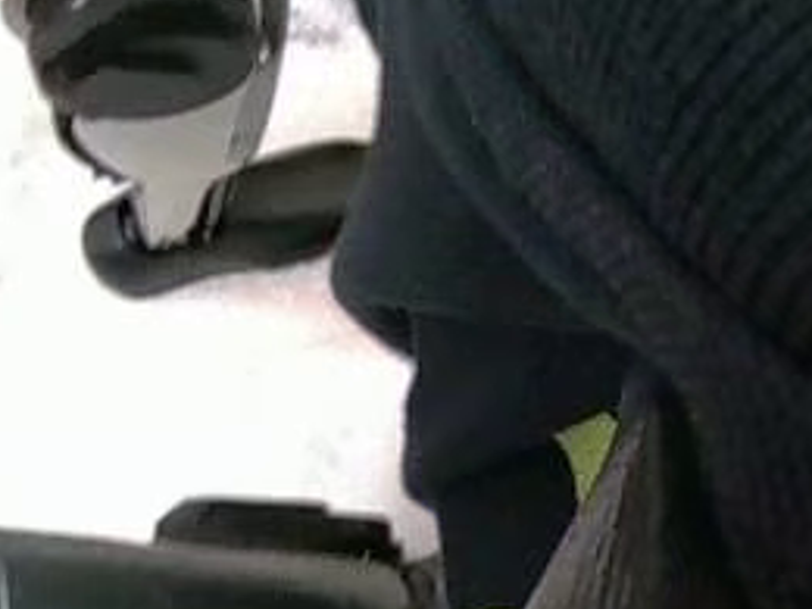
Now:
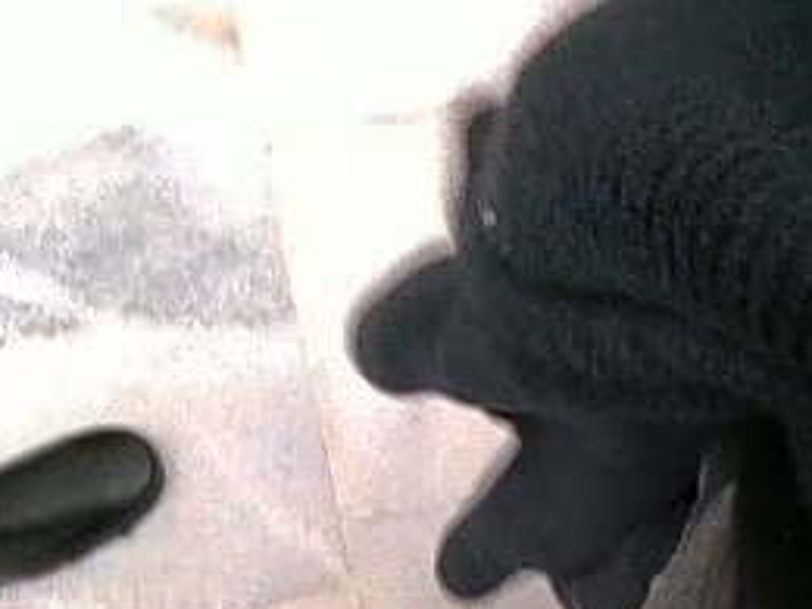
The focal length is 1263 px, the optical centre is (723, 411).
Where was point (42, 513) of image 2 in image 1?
[290, 210]
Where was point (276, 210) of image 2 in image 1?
out of view
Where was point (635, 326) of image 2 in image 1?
on the gripper
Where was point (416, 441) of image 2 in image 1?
hidden
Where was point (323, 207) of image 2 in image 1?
out of view
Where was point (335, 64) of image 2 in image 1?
out of view
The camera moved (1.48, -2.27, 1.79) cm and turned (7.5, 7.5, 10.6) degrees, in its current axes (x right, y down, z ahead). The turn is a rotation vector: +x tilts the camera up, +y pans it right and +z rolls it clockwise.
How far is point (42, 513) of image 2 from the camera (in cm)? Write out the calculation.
In image 1: (290, 210)
Lens distortion: small
Without the rotation = (290, 210) rotated by (-7.5, -7.5, -10.6) degrees = (84, 472)
Parallax in x = 84 − 42 = 42 px
Pixels from centre = 84 − 723 = -639 px
Depth = (focal length × move right − pixels from centre × move ahead) / parallax = (1263 × 1.48 − (-639) × 1.79) / 42 = (1869.24 − (-1143.81)) / 42 = 3013.05 / 42 = 71.7 cm
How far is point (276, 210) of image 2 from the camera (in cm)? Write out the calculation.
In image 1: out of view, so can't triangulate
Estimated depth ≈ 79.5 cm
